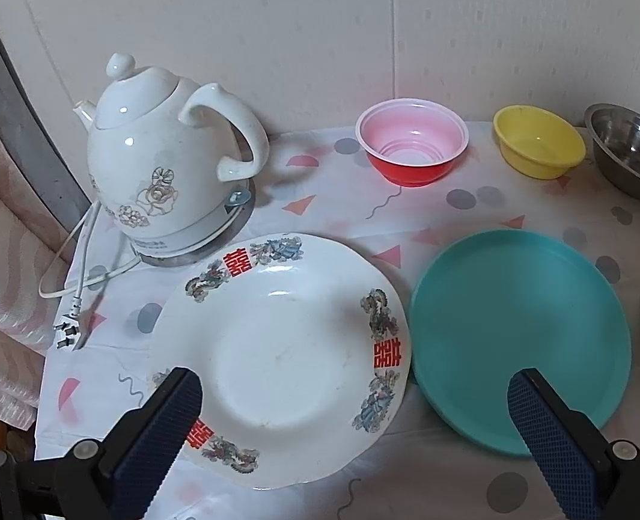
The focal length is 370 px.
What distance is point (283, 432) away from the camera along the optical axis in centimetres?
24.9

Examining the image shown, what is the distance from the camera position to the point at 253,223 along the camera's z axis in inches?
14.95

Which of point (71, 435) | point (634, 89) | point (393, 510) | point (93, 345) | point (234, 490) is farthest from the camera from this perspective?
point (634, 89)

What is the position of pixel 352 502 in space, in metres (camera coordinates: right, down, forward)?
(0.019, 0.170, 0.217)

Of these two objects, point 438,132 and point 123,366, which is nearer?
point 123,366

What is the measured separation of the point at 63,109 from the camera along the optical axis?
0.37 metres

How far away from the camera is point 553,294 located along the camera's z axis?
10.98 inches

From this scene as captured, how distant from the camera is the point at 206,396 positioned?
0.27 m

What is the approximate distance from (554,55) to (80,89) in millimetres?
611

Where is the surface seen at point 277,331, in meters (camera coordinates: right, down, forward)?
(-0.036, 0.060, 0.303)

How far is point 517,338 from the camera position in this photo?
265 mm

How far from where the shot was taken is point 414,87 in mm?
412

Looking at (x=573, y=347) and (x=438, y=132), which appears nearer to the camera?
(x=573, y=347)

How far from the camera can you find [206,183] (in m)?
0.32

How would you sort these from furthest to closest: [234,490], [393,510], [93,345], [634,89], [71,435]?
[634,89] > [93,345] > [71,435] > [234,490] > [393,510]

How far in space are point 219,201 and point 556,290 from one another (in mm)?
323

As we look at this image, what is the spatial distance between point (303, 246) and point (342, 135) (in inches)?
8.04

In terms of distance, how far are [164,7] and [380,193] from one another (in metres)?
0.32

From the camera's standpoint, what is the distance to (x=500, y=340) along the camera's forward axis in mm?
267

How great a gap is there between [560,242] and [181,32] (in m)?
0.45

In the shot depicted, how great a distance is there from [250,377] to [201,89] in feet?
0.76

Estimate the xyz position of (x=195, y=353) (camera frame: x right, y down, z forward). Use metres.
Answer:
(-0.104, 0.077, 0.285)
